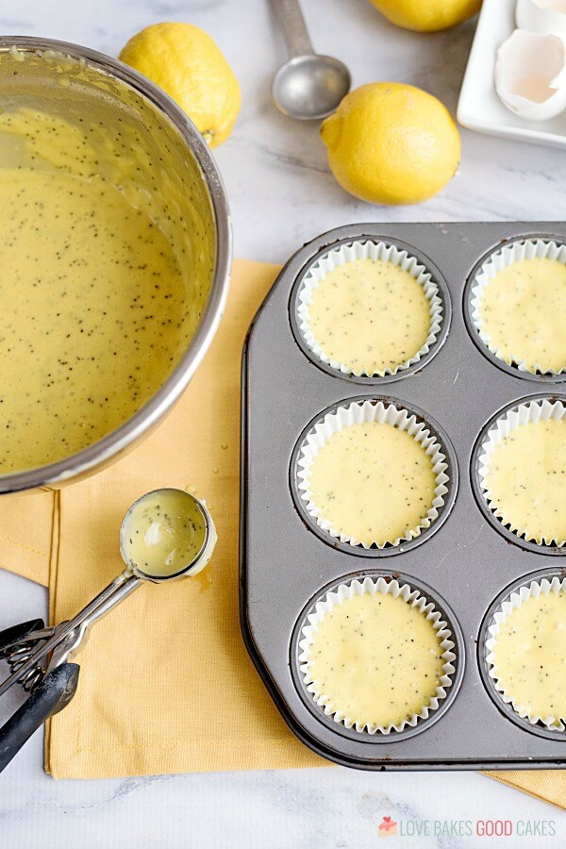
the yellow batter at 375,659 depth estimate (cm): 55.8
range to the white cupcake liner at 384,590 (cm): 56.6
the white cupcake liner at 384,590 ↔ the whole lemon at 391,143 distance (cm): 20.4
depth reading for the whole lemon at 391,143 (cm): 58.6
